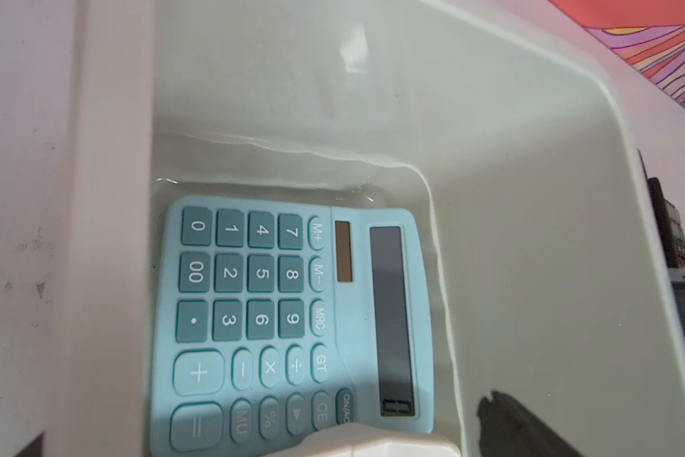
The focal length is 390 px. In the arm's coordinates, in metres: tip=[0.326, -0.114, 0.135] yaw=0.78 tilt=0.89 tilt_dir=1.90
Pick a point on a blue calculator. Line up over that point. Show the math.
Blue calculator: pixel (291, 348)
Going straight down, the gripper lands at: (207, 380)
Gap right in the image ~ 0.041 m
Gap up in the image ~ 0.010 m
Image right, in the arm's axes = (cos(yaw), sin(yaw)) = (cos(0.78), sin(0.78)) = (0.711, 0.703)
Image up, in the arm's axes = (-sin(yaw), cos(yaw)) = (-0.703, 0.711)
Move = gap right * image right + gap up * image up = 0.041 * (0.711, 0.703) + 0.010 * (-0.703, 0.711) = (0.022, 0.036) m
New position = tip + move = (0.326, -0.114) + (0.022, 0.036) = (0.348, -0.078) m
Distance to move = sqrt(0.022**2 + 0.036**2) = 0.042 m
Lined up to begin with (within 0.02 m)? 0.042 >= 0.02, so no
